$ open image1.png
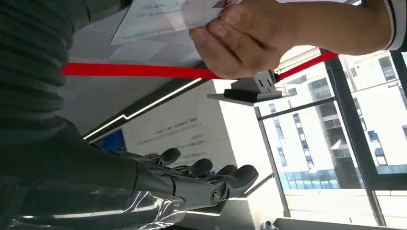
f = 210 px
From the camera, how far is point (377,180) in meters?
Roughly 2.64 m.
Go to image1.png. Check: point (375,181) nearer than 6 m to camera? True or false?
True.
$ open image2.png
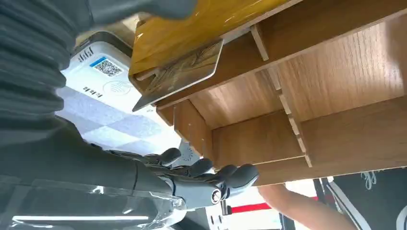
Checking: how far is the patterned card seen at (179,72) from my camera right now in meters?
Roughly 0.12 m.
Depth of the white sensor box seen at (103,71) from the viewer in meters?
Roughly 0.21 m.
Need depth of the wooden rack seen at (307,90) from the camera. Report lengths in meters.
Roughly 0.20 m.
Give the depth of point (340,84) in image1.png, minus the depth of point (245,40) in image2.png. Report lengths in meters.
2.67 m.
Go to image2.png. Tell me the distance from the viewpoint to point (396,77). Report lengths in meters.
Roughly 0.18 m.
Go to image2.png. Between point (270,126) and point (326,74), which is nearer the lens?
Point (326,74).
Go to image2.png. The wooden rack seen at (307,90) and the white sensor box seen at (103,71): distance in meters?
Roughly 0.20 m.
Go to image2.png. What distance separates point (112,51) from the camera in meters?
Roughly 0.19 m.
